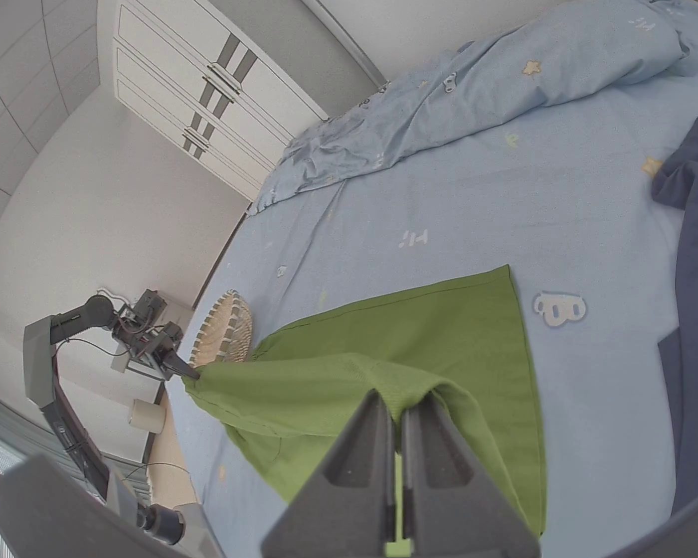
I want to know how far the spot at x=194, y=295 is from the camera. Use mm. 3191 mm.
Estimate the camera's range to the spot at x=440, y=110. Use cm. 43 cm.
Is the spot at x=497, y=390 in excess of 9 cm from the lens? Yes.
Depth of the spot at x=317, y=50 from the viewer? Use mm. 1091 mm.
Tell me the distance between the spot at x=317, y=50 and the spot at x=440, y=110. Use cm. 117 cm.
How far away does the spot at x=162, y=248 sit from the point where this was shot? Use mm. 2849 mm.
